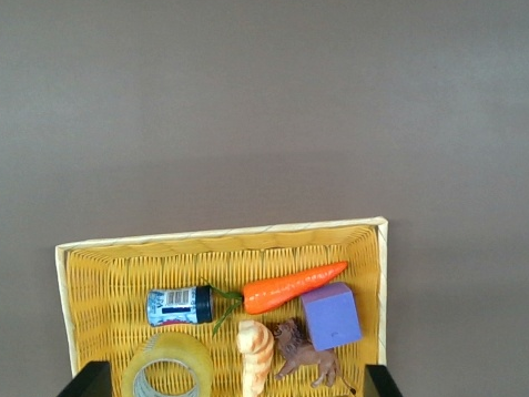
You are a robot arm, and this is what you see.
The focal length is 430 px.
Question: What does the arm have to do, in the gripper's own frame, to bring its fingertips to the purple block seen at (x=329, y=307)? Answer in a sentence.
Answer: The hand-frame displacement from the fingertips to the purple block seen at (x=329, y=307) is 8.5 cm to the right, 8.7 cm down and 34.0 cm forward.

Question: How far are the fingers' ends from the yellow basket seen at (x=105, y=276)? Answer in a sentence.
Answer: The separation between the fingertips and the yellow basket seen at (x=105, y=276) measures 44.3 cm.

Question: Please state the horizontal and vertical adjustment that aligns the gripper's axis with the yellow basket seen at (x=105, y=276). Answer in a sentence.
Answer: The in-plane displacement from the gripper axis to the yellow basket seen at (x=105, y=276) amounts to 19.9 cm to the left and 6.2 cm down.

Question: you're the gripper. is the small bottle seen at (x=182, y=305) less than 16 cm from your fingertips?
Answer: No

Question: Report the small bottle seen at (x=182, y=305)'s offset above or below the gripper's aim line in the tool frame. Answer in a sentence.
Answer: In gripper coordinates, the vertical correction needed to align with the small bottle seen at (x=182, y=305) is 8.8 cm down.

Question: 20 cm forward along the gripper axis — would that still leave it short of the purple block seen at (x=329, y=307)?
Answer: Yes

